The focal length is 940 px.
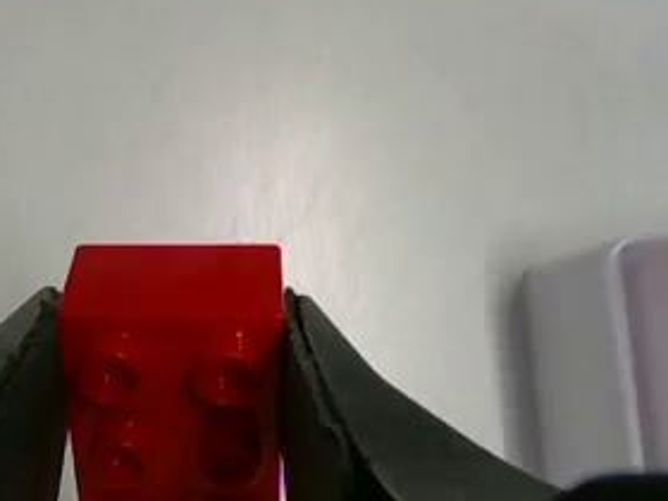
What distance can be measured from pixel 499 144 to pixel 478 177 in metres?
0.017

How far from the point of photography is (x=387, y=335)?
36.9 cm

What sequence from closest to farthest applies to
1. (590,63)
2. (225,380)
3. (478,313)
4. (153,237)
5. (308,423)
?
1. (308,423)
2. (225,380)
3. (153,237)
4. (478,313)
5. (590,63)

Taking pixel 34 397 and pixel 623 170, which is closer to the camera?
pixel 34 397

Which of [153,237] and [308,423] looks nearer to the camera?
[308,423]

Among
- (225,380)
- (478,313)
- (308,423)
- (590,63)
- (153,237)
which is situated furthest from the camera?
(590,63)

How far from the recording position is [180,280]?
0.136m

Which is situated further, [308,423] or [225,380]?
[225,380]

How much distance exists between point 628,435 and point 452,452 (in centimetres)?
24.1

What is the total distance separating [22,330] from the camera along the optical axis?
122 millimetres

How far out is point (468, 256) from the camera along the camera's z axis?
38.1cm

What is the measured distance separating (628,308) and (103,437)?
0.293 meters

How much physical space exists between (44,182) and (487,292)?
179 millimetres

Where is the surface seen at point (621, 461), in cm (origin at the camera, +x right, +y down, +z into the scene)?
(9.1, 6.7, 31.6)

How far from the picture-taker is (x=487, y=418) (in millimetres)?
373

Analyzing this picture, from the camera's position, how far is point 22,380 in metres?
0.105

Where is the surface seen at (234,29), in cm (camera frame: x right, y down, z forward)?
(-4.0, -8.9, 37.3)

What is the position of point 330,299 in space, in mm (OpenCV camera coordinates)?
(-2, 19, 366)

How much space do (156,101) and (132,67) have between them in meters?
0.017

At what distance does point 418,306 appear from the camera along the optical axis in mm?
373

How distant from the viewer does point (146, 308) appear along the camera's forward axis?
129 millimetres

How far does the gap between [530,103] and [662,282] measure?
8.9cm

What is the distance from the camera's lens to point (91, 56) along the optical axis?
35.8 cm
